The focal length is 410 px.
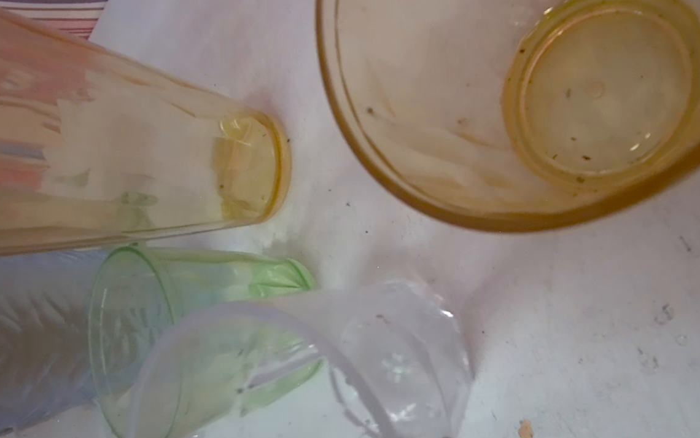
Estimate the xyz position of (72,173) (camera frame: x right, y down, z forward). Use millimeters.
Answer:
(-89, -14, 152)

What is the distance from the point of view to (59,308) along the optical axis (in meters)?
0.206

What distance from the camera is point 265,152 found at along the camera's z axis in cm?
21.8

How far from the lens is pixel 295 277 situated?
0.687 ft

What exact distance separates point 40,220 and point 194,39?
17.9cm

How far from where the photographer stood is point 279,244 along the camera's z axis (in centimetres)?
23.7

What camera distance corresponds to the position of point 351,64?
3.53 inches

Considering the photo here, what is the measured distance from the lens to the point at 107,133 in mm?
159

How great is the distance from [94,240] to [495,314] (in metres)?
0.157

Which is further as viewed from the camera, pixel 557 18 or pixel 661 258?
pixel 557 18

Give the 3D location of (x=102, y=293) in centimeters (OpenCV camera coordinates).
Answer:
(-10.3, 3.0, 19.4)

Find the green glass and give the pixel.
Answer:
(203, 333)

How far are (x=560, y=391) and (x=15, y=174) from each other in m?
0.187

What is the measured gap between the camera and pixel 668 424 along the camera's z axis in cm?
11.5

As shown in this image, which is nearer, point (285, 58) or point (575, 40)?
point (575, 40)

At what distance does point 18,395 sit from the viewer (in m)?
0.195

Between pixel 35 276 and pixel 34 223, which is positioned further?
pixel 35 276

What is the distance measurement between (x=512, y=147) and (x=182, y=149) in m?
0.131
